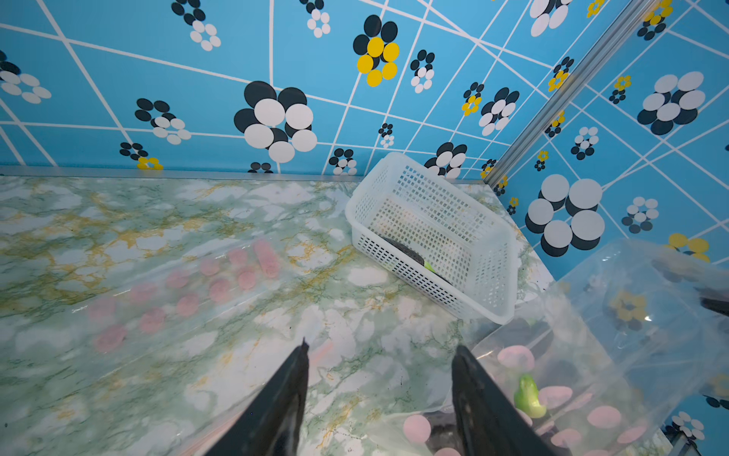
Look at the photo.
Question: Width across the white basket, please. Roughly is fine.
Answer: 14 inches

Question: How far does the white basket lie from the point of view of this shot? Roughly is fine.
Answer: 26 inches

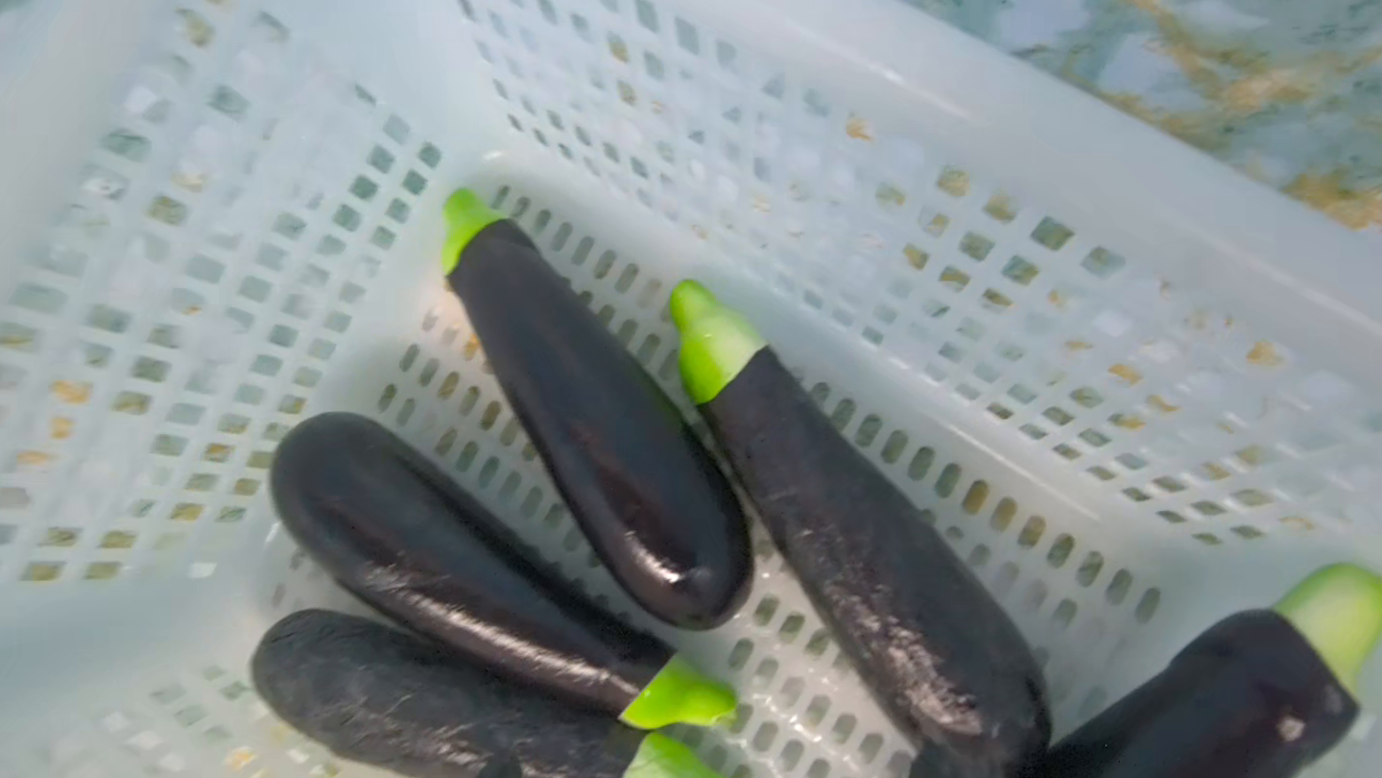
Question: How far does the white basket lie from the point of view of this shot? Roughly is fine.
Answer: 6 inches

